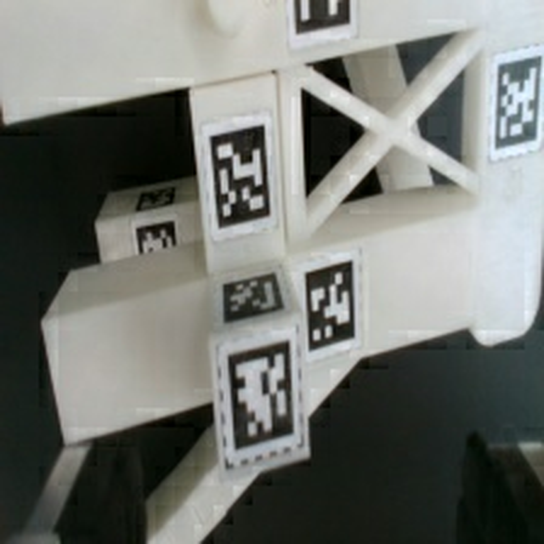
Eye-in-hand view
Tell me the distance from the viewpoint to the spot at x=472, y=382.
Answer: 11.7 inches.
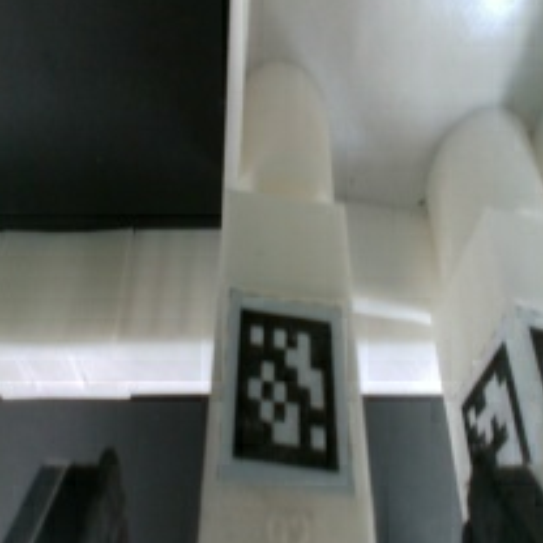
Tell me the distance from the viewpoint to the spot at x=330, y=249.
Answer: 4.1 inches.
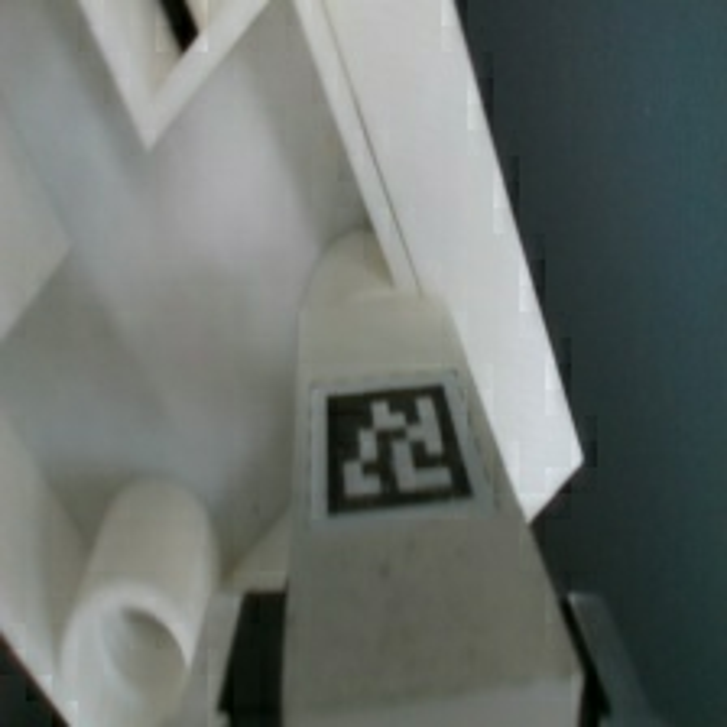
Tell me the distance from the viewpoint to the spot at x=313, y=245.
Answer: 5.1 inches.
